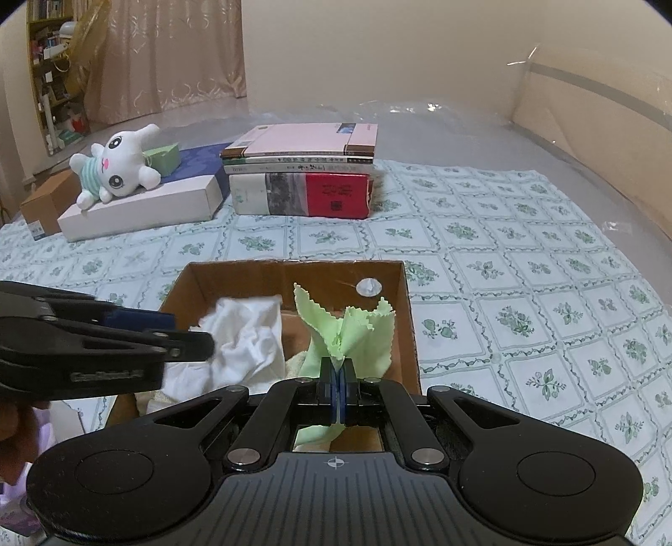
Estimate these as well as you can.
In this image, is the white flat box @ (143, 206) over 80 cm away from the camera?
No
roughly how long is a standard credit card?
About 8.5 cm
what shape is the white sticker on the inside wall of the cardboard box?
It's round.
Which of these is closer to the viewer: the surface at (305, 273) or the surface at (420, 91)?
The surface at (305, 273)
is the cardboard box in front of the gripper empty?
No, it has crumpled white and light green material in it.
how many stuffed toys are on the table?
There is one stuffed toy.
